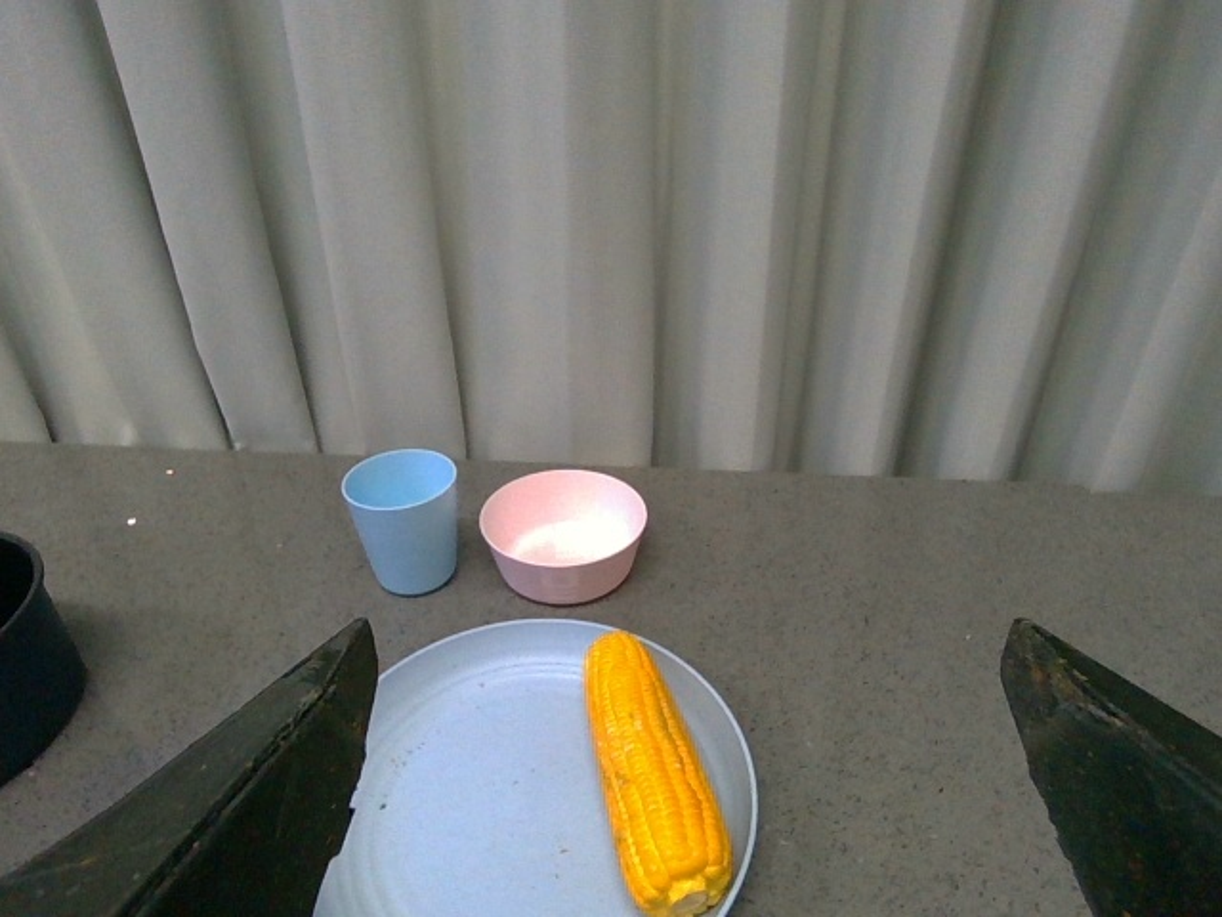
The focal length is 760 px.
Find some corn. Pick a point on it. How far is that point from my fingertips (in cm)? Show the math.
Where the fingertips would meet: at (671, 638), depth ≈ 10.0 cm
Corn: at (669, 826), depth ≈ 32.8 cm
Forward = object depth − fingertip depth = 32.8 − 10.0 = 22.8 cm
Right of the fingertips ≈ 1.7 cm
Down from the fingertips ≈ 13.3 cm
Straight-line distance = √(forward² + right² + down²) = √(22.8² + 1.7² + 13.3²) = 26.5 cm
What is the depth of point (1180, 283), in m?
0.56
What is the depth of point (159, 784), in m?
0.07
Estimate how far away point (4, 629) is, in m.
0.39
